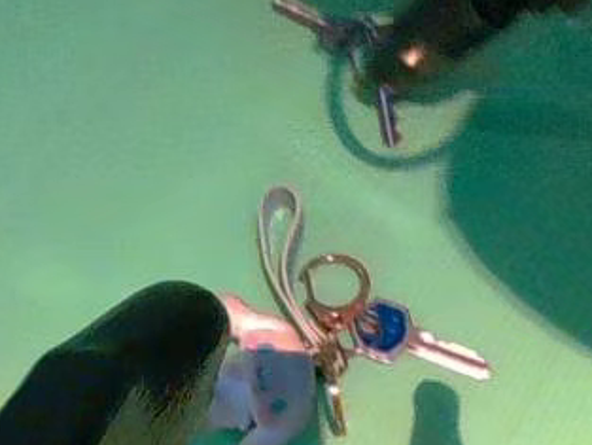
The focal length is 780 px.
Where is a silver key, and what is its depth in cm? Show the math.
Location: (384, 334)
Opposite edges: (356, 322), (489, 366)
Span in the image = √((489 − 356)² + (366 − 322)²) = 140 px
Actual span ≈ 4.4 cm
Distance from the camera = focal length × actual span ÷ span in the image = 780 × 4.4 ÷ 140 = 24.5 cm
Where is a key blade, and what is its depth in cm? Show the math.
Location: (456, 358)
Opposite edges: (408, 340), (490, 371)
Span in the image = √((490 − 408)² + (371 − 340)²) = 88 px
Actual span ≈ 2.7 cm
Distance from the camera = focal length × actual span ÷ span in the image = 780 × 2.7 ÷ 88 = 23.9 cm
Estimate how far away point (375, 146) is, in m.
0.276
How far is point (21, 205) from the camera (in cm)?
26.2
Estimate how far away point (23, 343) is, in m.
0.240
